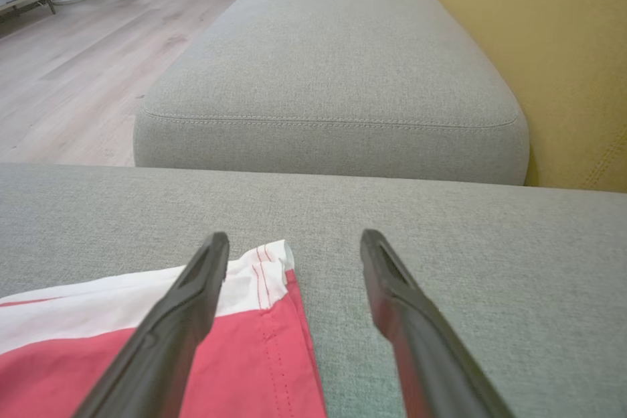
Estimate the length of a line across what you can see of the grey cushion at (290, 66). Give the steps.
True size ≈ 48.7 cm
Edges: (177, 61), (500, 77)
Size in pixels = √((500 − 177)² + (77 − 61)²) = 323 px
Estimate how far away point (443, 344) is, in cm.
6.7
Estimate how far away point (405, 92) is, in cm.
42.3
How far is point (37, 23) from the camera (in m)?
2.19
